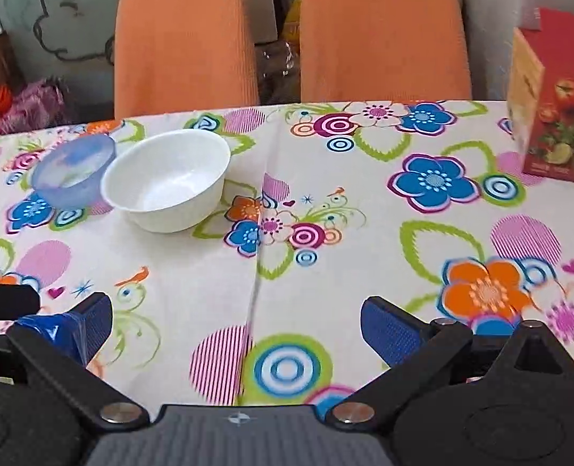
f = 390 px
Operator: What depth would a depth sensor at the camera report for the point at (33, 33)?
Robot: 129.4 cm
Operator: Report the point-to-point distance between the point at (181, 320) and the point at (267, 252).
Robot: 8.5 cm
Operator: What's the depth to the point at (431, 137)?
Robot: 39.2 cm
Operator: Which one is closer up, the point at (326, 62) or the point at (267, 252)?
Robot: The point at (267, 252)
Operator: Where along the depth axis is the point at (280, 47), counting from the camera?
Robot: 103.5 cm
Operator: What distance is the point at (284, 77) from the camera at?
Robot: 105.1 cm
